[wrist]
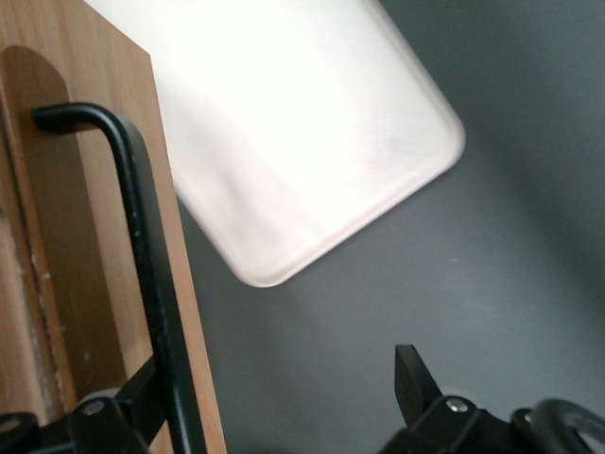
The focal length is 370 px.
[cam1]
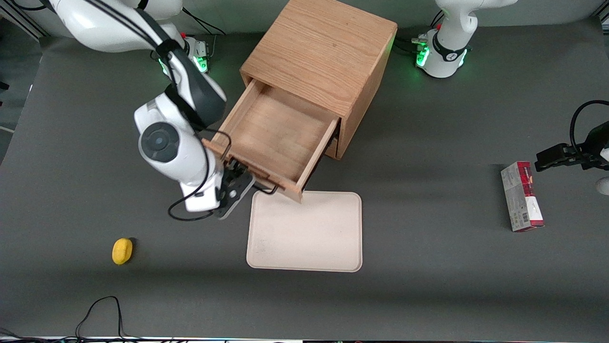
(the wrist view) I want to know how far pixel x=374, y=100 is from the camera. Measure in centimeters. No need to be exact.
It's about 36 cm away.

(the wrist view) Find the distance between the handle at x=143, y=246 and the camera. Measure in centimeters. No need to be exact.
12 cm, roughly.

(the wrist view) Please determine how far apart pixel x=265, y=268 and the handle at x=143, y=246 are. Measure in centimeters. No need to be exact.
About 27 cm, straight-line.

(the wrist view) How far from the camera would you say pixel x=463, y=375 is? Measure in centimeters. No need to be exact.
Its depth is about 38 cm.

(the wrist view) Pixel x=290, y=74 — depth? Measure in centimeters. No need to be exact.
The depth is 37 cm.

